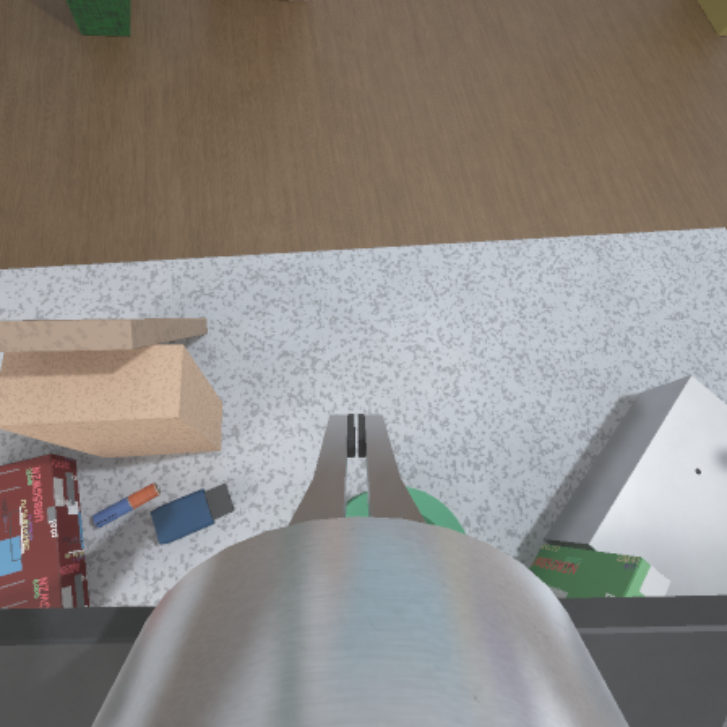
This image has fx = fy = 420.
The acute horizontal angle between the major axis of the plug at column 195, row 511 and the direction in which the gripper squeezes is 23 degrees.
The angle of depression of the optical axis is 69 degrees.
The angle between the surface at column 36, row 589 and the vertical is 90 degrees.
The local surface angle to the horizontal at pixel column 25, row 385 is 0 degrees.
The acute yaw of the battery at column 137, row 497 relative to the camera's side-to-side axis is 31 degrees.
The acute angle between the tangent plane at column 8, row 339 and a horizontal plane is 25 degrees.
